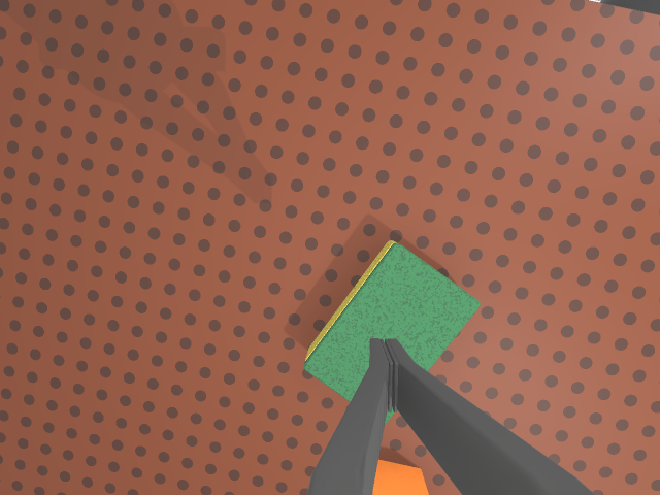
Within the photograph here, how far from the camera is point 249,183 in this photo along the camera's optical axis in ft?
0.768

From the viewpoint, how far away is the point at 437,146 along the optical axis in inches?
8.86

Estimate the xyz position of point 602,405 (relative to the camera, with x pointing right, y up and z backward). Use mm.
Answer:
(213, -124, -237)

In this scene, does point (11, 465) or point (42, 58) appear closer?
point (42, 58)

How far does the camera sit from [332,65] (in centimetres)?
22.3

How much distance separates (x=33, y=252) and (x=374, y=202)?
0.918ft

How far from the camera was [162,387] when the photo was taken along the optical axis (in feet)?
0.830

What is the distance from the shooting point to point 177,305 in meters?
0.246

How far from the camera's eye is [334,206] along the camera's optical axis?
23.3 cm

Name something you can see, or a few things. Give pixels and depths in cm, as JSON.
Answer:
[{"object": "sponge", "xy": [390, 311], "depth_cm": 20.7}]

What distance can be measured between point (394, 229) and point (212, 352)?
177 millimetres

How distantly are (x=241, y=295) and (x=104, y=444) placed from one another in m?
0.181

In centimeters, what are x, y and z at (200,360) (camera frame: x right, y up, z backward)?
(-10.6, -9.3, -24.9)

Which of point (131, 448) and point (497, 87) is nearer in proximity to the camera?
point (497, 87)

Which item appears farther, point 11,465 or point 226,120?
point 11,465

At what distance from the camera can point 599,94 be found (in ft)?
0.711

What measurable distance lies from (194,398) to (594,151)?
364mm

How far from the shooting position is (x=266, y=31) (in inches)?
8.80
